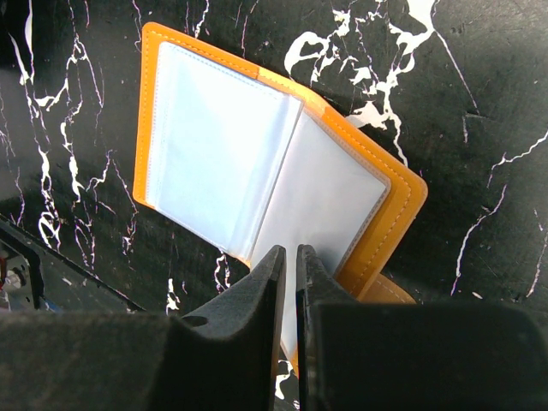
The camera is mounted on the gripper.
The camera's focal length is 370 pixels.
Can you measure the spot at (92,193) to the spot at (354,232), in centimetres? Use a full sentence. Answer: The distance from the spot at (92,193) to the spot at (354,232) is 19.7cm.
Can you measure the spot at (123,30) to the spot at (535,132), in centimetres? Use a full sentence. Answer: In the real scene, the spot at (123,30) and the spot at (535,132) are separated by 20.3cm, point to point.
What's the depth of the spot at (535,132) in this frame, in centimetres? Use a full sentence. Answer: Seen from the camera, the spot at (535,132) lies at a depth of 12.2cm.
